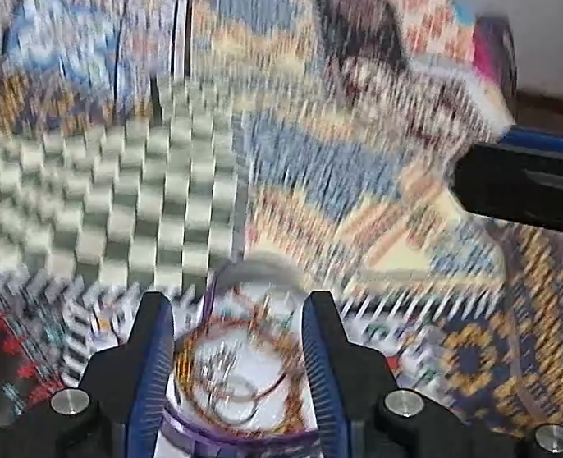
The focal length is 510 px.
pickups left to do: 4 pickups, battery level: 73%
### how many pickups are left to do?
4 pickups

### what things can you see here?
a round purple-rimmed container with bangle-like loops inside, a patchwork patterned cloth, and black and blue gripper fingers.

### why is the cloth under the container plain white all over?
it isn't plain white, it's a patchwork of many colourful patterns, including a checkered one.

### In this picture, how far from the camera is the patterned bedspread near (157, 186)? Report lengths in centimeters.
28.3 centimetres

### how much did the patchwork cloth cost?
can't tell from the photo

